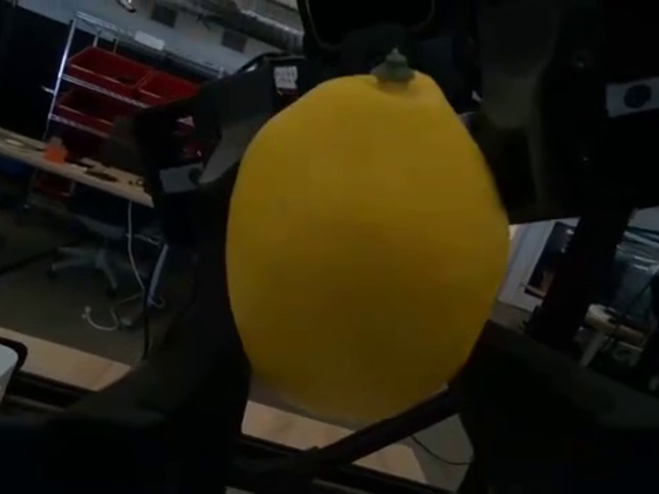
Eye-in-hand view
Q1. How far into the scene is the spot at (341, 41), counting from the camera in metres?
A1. Approx. 0.162 meters

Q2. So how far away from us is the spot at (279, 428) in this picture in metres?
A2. Approx. 0.610 meters

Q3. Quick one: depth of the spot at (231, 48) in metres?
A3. Approx. 3.698 meters

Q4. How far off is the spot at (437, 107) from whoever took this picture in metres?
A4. Approx. 0.074 meters

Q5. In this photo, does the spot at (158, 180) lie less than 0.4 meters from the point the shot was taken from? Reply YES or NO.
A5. YES

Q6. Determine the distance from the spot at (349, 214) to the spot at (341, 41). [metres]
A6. Approx. 0.115 meters

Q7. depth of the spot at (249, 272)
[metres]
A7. Approx. 0.078 meters

